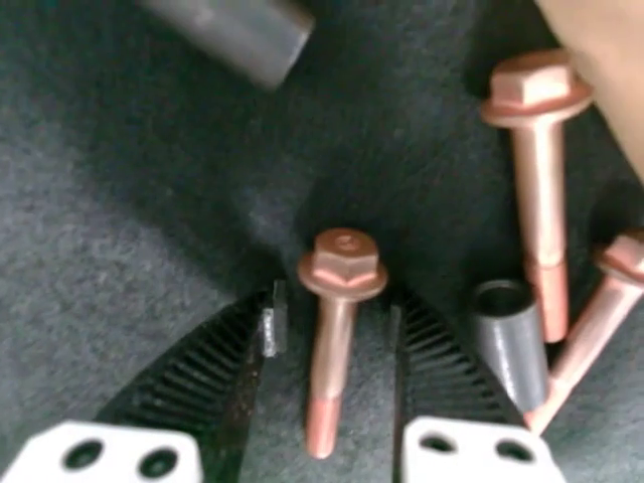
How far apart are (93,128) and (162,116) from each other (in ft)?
0.052

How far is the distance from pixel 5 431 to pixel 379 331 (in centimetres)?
11.5

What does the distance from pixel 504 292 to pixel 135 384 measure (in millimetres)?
88

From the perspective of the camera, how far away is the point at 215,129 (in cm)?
10.3

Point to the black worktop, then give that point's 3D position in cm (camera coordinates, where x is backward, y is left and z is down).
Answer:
(122, 200), at (-11.0, 4.8, -1.0)

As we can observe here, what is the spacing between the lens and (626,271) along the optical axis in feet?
0.359

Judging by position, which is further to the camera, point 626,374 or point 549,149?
point 626,374

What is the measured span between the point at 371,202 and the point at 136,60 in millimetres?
61

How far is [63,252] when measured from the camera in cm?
11.5

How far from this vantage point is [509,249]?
0.391 ft

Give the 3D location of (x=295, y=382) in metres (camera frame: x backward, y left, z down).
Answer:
(-0.136, 0.008, 0.042)

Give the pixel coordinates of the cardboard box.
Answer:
(604, 61)

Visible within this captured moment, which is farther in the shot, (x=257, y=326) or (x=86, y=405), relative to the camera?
(x=86, y=405)

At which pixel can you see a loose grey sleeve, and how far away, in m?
[507, 342], 0.109 m

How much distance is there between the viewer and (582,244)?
0.119 metres

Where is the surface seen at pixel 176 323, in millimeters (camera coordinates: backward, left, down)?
(-125, 40, 23)

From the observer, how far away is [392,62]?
0.099m

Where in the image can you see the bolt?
(342, 270)

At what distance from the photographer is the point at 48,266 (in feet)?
0.380

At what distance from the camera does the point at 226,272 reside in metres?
0.119

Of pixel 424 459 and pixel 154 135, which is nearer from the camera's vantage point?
pixel 424 459
